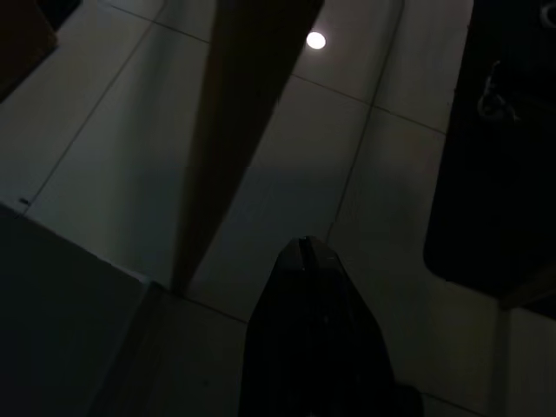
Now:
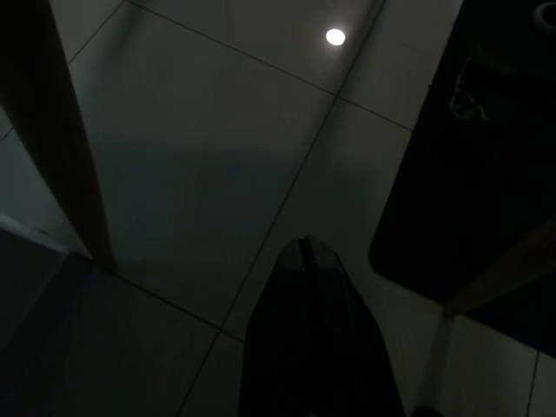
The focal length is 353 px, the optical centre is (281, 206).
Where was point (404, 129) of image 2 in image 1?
[438, 133]
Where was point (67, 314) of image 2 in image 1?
[144, 342]
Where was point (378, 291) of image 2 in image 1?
[437, 291]
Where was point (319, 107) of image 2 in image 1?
[356, 117]
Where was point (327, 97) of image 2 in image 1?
[363, 107]
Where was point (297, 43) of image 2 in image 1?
[326, 56]
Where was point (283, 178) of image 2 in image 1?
[332, 189]
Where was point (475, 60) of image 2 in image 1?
[506, 64]
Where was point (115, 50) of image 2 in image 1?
[151, 74]
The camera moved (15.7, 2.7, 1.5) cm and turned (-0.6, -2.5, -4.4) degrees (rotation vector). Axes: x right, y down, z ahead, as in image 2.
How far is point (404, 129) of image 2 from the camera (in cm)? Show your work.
Same point in image 1: (438, 133)
Lens distortion: small
Without the rotation = (438, 133) rotated by (0.6, 2.5, 4.4) degrees = (463, 141)
Shift in x = 463 − 404 = 59 px
Pixels from centre = 463 − 281 = 182 px
Depth = (focal length × move right − pixels from centre × move ahead) ÷ shift = (353 × 15.7 − 182 × 1.5) ÷ 59 = (5542.1 − 273) ÷ 59 = 5269.1 ÷ 59 = 89.3 cm
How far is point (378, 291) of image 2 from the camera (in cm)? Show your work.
Same point in image 1: (437, 291)
Lens distortion: small
Without the rotation = (437, 291) rotated by (0.6, 2.5, 4.4) degrees = (448, 301)
Shift in x = 448 − 378 = 70 px
Pixels from centre = 448 − 281 = 167 px
Depth = (focal length × move right − pixels from centre × move ahead) ÷ shift = (353 × 15.7 − 167 × 1.5) ÷ 70 = (5542.1 − 250.5) ÷ 70 = 5291.6 ÷ 70 = 75.6 cm
